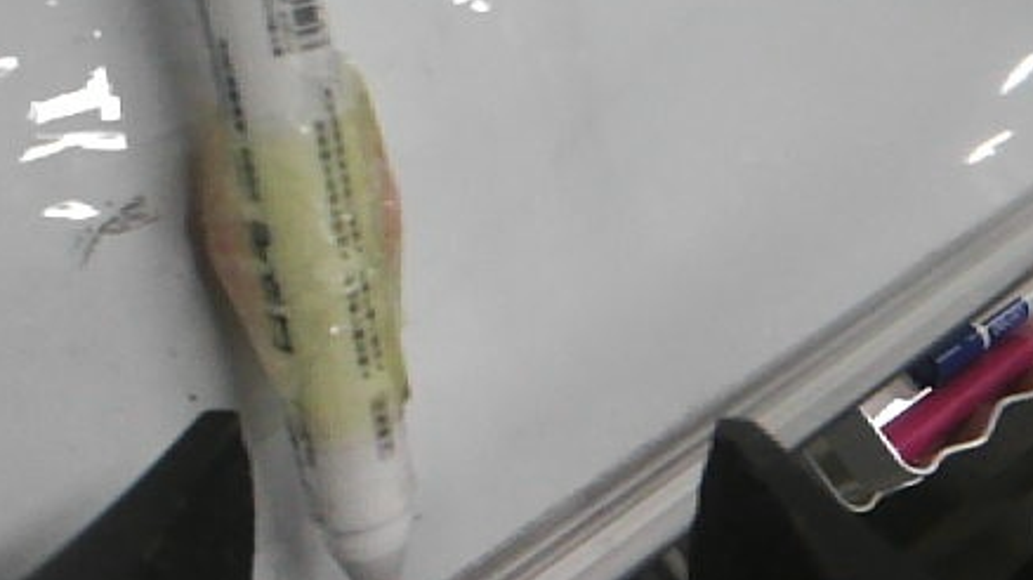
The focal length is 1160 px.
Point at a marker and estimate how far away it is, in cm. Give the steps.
Pixel: (298, 192)
Opposite edges: (201, 199), (385, 166)
Size in pixels = sqrt((385 - 201)^2 + (199 - 166)^2) = 187 px
Physical size: about 2.5 cm
Depth = focal length * physical size / size in pixels = 1160 * 2.5 / 187 = 15.5 cm
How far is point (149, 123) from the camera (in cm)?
15.8
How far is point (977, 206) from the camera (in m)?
0.27
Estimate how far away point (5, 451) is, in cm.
15.3
